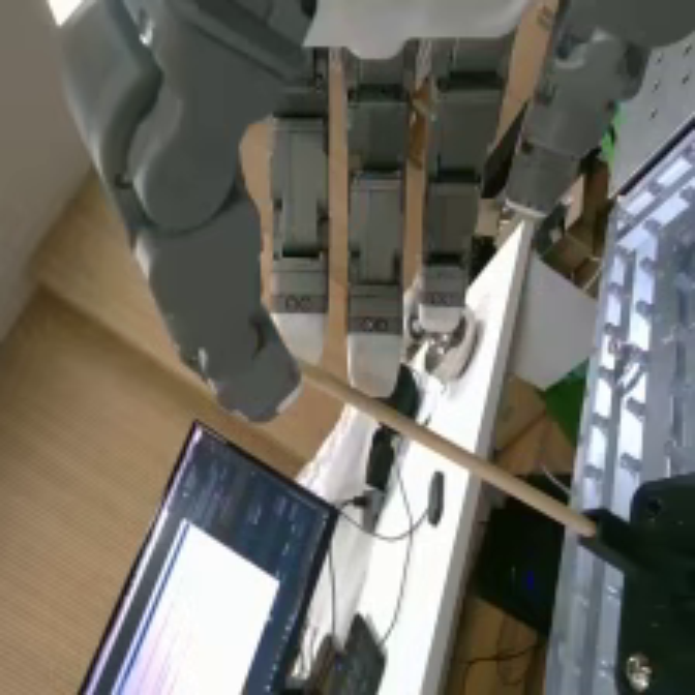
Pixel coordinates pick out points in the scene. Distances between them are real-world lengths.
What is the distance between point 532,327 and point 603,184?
164.5cm

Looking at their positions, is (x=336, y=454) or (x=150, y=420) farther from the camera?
(x=150, y=420)

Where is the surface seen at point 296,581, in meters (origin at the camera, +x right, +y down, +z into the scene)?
(-0.104, 0.331, 0.788)

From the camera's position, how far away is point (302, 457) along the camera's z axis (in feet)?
7.781

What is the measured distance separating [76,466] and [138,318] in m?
0.690

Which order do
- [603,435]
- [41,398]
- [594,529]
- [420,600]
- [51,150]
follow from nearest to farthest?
[594,529] < [603,435] < [420,600] < [51,150] < [41,398]

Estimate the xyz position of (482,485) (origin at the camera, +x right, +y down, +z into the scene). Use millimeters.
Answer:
(169, 136, 550)

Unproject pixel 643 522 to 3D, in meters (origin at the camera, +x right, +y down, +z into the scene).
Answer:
(0.128, 0.059, 0.185)

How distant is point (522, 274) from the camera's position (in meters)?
0.651

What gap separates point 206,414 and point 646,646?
2546mm

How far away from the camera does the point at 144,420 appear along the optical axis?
2425mm

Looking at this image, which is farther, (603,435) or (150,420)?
(150,420)

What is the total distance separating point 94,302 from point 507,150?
2.317 meters

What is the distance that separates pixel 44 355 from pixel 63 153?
2.779 ft

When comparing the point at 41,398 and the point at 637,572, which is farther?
the point at 41,398

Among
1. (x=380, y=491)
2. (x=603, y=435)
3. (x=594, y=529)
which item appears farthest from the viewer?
(x=380, y=491)

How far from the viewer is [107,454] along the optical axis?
2.344 metres

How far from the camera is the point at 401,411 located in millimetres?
866

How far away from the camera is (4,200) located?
1987 millimetres

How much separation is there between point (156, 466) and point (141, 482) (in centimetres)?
9.9

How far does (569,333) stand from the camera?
2.191 ft

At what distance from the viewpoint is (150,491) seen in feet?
7.720

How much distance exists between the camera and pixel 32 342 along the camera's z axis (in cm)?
237.9
